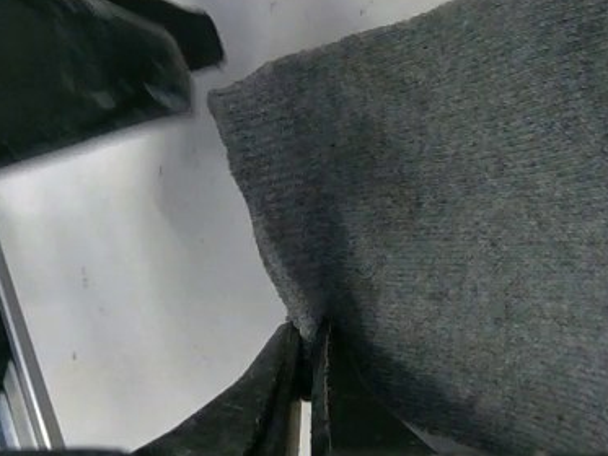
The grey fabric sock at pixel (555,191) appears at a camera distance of 0.104 m.
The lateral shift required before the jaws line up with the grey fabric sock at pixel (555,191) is 0.041 m right.
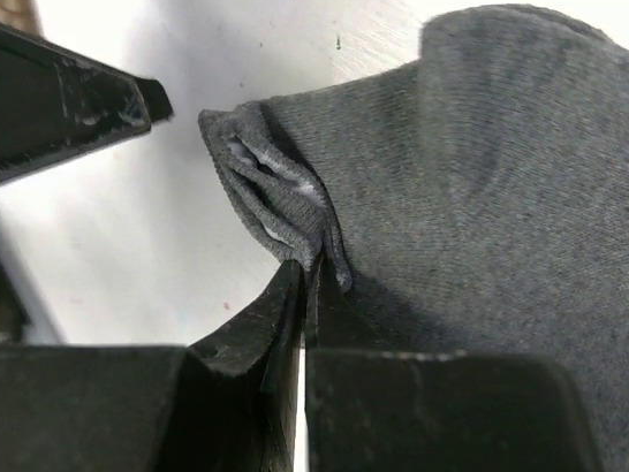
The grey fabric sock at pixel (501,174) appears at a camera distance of 0.109 m.
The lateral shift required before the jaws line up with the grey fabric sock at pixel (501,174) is 0.048 m right.
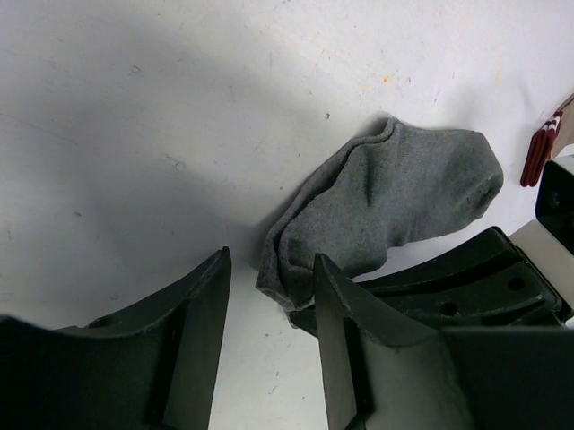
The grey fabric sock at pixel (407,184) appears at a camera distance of 0.227 m.
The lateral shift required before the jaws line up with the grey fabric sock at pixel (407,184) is 0.084 m right.
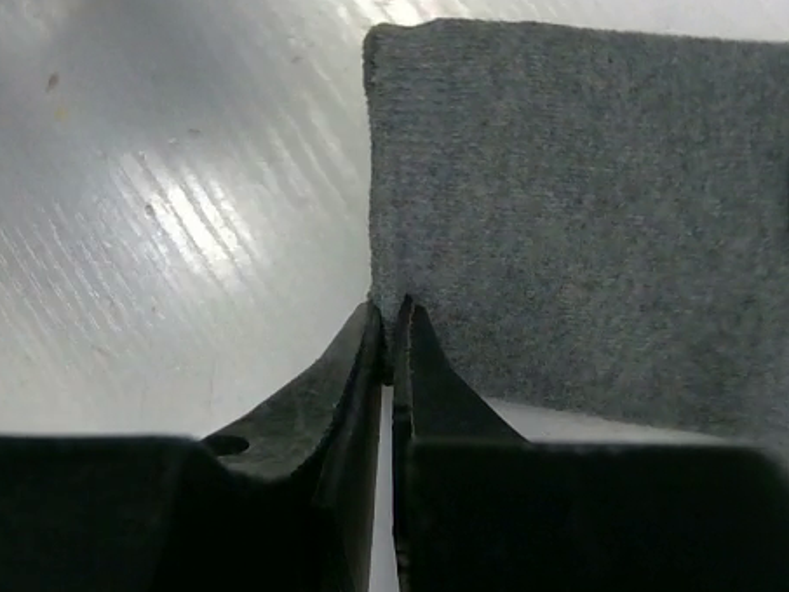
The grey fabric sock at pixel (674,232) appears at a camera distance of 0.151 m.
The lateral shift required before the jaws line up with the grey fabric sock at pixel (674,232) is 0.062 m right.
